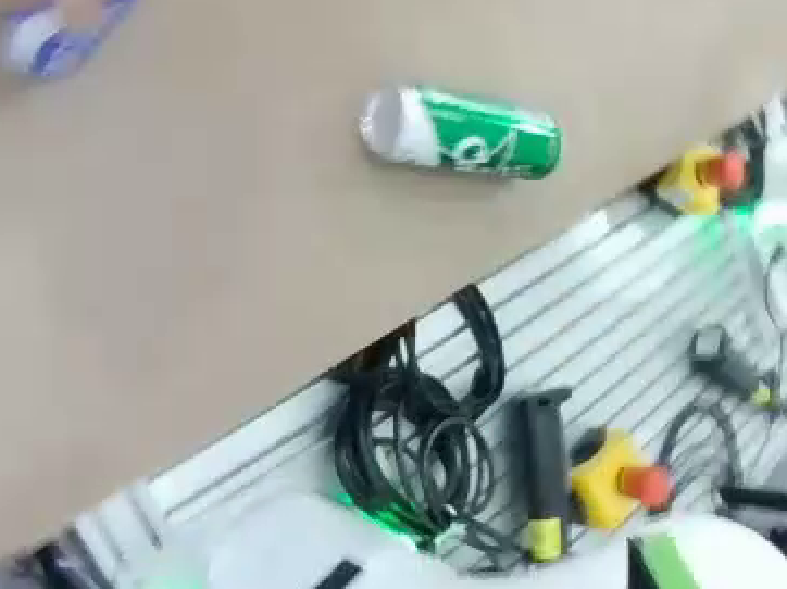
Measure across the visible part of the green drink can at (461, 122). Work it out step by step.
Actual size ≈ 4.8 cm
Endpoints: (456, 169), (465, 95)
Size in pixels = √((465 − 456)² + (169 − 95)²) = 75 px
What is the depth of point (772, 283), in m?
0.981
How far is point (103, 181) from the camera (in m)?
0.402
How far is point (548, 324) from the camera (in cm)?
77.3
